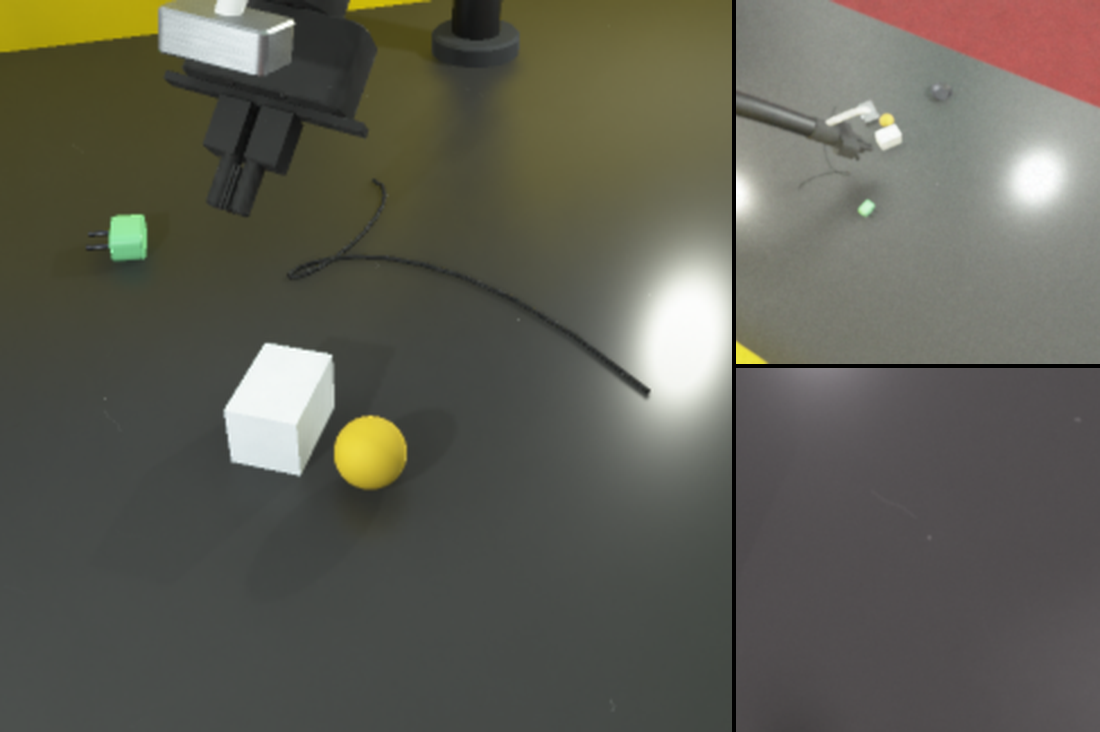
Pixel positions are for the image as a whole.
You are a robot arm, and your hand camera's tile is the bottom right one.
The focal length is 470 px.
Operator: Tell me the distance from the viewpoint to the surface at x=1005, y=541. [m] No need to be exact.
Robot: I'd say 0.23 m.
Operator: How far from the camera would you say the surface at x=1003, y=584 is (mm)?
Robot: Roughly 223 mm from the viewpoint.
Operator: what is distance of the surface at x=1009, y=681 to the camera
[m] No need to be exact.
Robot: Around 0.21 m.
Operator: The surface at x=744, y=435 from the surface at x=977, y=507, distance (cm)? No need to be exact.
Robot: Close to 11 cm.
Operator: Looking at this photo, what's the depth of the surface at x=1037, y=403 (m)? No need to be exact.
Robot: Approximately 0.26 m.
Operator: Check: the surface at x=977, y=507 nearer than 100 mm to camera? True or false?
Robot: False.
